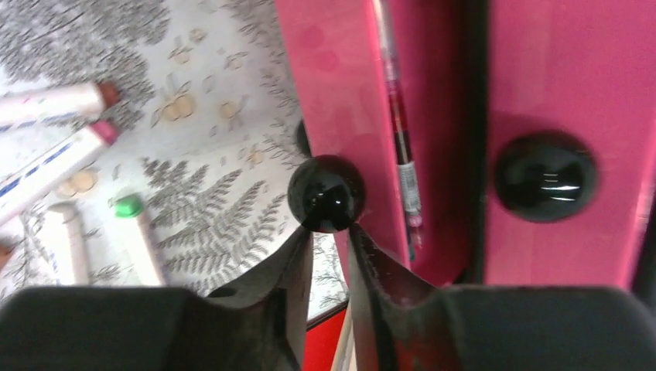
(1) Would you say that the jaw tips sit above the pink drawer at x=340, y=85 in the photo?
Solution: no
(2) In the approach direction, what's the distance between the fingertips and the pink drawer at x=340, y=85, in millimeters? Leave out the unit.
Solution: 23
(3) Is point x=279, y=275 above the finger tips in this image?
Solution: no
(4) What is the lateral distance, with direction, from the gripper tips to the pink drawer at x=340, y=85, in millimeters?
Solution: 4 to the right
